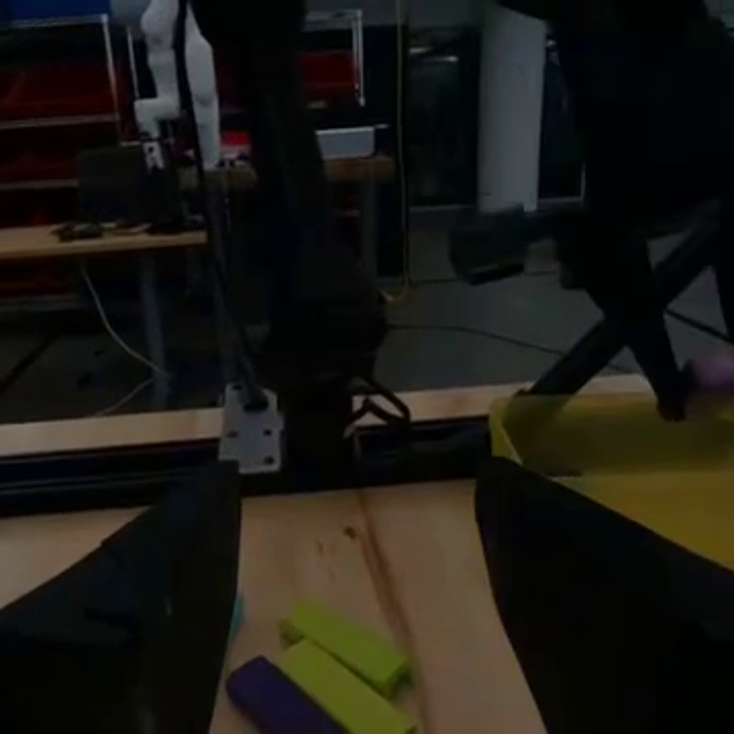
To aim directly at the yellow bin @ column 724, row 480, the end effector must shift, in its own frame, down.
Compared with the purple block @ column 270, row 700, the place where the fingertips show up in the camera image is higher.
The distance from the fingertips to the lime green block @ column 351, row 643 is 10.3 inches.
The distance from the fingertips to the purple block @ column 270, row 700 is 9.6 inches.
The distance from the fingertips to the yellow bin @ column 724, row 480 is 14.4 inches.
